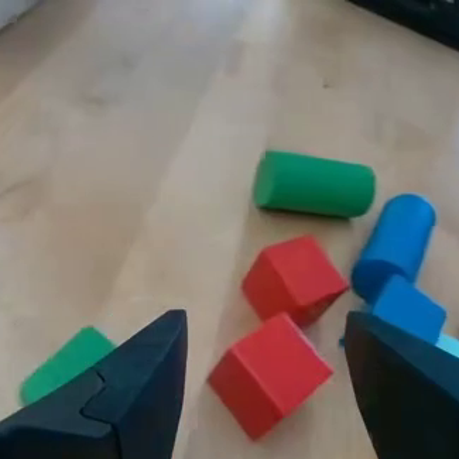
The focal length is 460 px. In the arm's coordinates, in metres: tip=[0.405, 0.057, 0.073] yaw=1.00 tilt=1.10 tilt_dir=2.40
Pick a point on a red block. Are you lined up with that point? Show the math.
Red block: pixel (271, 369)
Going straight down, the gripper lands at: (186, 445)
Error right in the picture ≈ 0.021 m
Error up in the picture ≈ 0.018 m
Picture right, in the arm's axes = (cos(yaw), sin(yaw)) = (cos(1.00), sin(1.00)) = (0.540, 0.841)
Picture up, in the arm's axes = (-sin(yaw), cos(yaw)) = (-0.841, 0.540)
Move = error right · picture right + error up · picture up = 0.021 · (0.540, 0.841) + 0.018 · (-0.841, 0.540) = (-0.004, 0.027) m
New position = tip + move = (0.405, 0.057) + (-0.004, 0.027) = (0.401, 0.084) m
Length of the move = √((-0.004)² + 0.027²) = 0.027 m
Lined up (within 0.02 m)? 0.027 ≥ 0.02, so no
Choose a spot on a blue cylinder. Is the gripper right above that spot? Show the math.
Blue cylinder: pixel (391, 256)
Going straight down, the gripper lands at: (186, 445)
Error right in the picture ≈ 0.086 m
Error up in the picture ≈ 0.086 m
Picture right, in the arm's axes = (cos(yaw), sin(yaw)) = (cos(1.00), sin(1.00)) = (0.540, 0.841)
Picture up, in the arm's axes = (-sin(yaw), cos(yaw)) = (-0.841, 0.540)
Move = error right · picture right + error up · picture up = 0.086 · (0.540, 0.841) + 0.086 · (-0.841, 0.540) = (-0.026, 0.119) m
New position = tip + move = (0.405, 0.057) + (-0.026, 0.119) = (0.379, 0.176) m
Length of the move = √((-0.026)² + 0.119²) = 0.122 m
Lined up (within 0.02 m)? 0.122 ≥ 0.02, so no
